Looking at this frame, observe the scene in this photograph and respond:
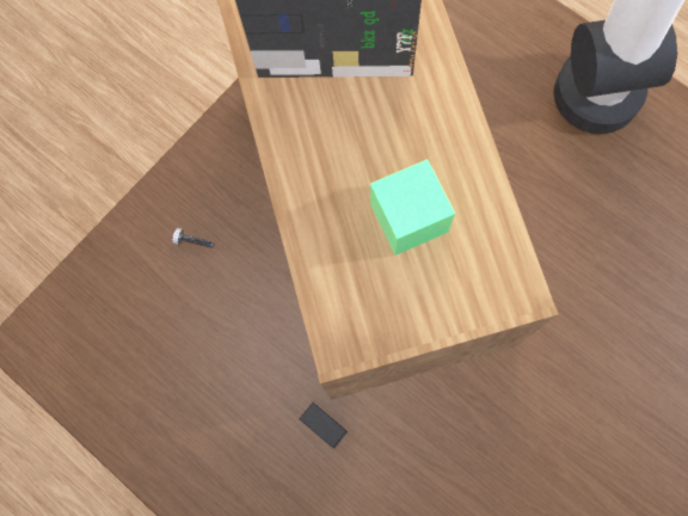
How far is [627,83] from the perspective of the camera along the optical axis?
76.9 centimetres

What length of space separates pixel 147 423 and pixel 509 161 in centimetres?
50.9

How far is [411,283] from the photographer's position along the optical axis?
2.078ft

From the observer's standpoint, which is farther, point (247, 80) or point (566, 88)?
point (566, 88)

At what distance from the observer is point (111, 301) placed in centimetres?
83.4

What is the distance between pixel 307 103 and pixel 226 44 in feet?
3.407

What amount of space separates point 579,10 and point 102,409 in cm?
135.9

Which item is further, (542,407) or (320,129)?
(542,407)

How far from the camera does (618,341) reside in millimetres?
802

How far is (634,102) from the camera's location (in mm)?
837

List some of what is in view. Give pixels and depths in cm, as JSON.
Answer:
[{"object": "cube", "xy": [411, 207], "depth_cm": 59.6}, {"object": "block", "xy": [323, 425], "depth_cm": 75.8}, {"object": "bolt", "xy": [182, 237], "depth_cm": 83.7}]

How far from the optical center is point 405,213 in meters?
0.595

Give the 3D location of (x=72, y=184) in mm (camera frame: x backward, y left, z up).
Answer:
(-1562, 580, 157)

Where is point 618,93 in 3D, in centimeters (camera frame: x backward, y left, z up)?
(-81.0, -30.8, 18.4)

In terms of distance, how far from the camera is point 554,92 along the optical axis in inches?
34.30

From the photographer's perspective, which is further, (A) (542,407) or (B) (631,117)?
(B) (631,117)

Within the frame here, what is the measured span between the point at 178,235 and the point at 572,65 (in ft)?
1.604

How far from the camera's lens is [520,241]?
0.640 m
